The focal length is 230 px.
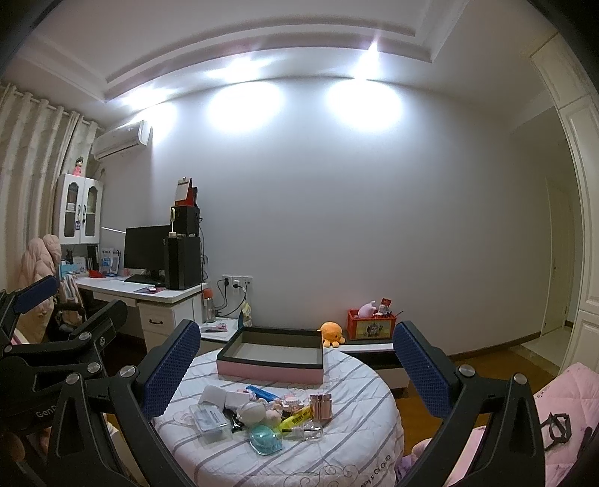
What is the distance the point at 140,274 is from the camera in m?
1.712

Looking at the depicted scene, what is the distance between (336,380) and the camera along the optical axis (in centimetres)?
52.7

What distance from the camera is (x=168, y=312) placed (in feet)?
3.952

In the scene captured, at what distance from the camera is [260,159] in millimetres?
1653

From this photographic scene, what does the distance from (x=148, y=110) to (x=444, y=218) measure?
3.066 meters

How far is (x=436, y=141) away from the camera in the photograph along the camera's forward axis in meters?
1.538

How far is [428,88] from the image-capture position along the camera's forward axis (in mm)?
1490

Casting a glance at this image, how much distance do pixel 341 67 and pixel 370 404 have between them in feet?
7.234

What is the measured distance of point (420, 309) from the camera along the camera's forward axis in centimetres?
162.3

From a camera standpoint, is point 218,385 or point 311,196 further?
point 311,196

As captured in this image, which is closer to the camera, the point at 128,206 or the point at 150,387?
the point at 150,387

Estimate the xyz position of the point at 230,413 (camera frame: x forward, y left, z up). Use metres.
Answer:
(0.383, 0.133, -0.321)

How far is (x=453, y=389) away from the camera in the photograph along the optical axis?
0.060 metres

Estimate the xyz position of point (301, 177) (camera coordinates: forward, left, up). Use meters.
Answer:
(1.638, -0.050, 0.586)

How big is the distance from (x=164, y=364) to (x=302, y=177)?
1.686 meters

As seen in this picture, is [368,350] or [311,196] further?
[311,196]

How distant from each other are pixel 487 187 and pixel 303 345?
2.144 m

